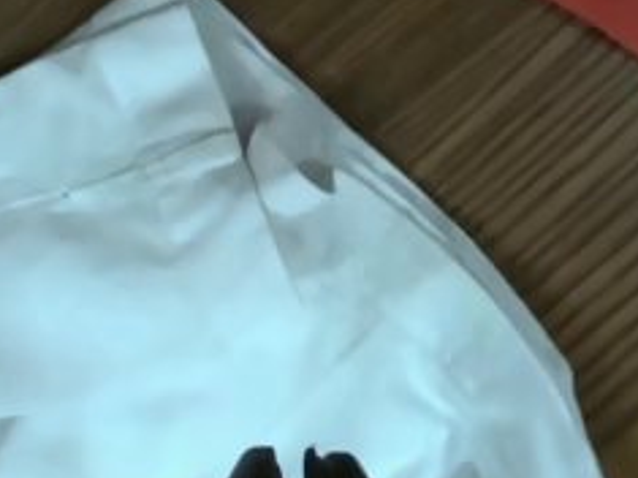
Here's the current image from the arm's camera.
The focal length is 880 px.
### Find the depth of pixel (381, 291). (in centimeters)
25.8 cm

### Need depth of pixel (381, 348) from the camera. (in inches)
10.4 in

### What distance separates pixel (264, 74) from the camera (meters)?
0.238 m

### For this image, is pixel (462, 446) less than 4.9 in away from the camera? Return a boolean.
false

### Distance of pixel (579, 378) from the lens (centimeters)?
26.8 cm

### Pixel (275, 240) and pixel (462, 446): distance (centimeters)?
8.6 cm

